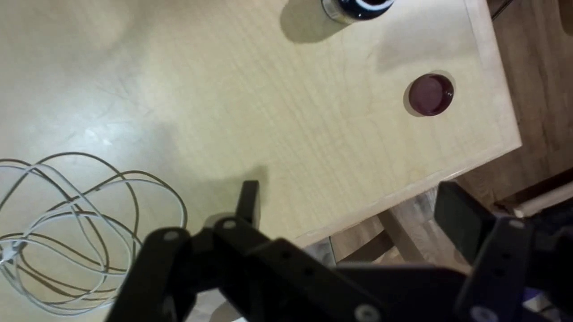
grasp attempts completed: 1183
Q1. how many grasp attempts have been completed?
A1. 1183 grasp attempts

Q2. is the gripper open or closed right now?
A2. the gripper is open, with a wide gap between its two black fingers.

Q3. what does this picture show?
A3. a black gripper hangs over the edge of a pale wooden table with a coiled cable, a small dark red round lid and part of a dark bottle on it.

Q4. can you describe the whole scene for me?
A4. it's a view looking down at a light wood tabletop, with a loose tangle of pale cable on the left, a small dark red round lid near the right edge and a dark bottle partly cut off at the top. a black gripper reaches in from the bottom, and a brown wooden floor shows past the table's edge.

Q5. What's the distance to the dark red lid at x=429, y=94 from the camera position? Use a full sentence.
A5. The camera is separated from the dark red lid at x=429, y=94 by 32.4 cm.

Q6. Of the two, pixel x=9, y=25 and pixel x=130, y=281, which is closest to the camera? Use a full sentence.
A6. Depth-wise, of pixel x=9, y=25 and pixel x=130, y=281, the nearer is pixel x=130, y=281.

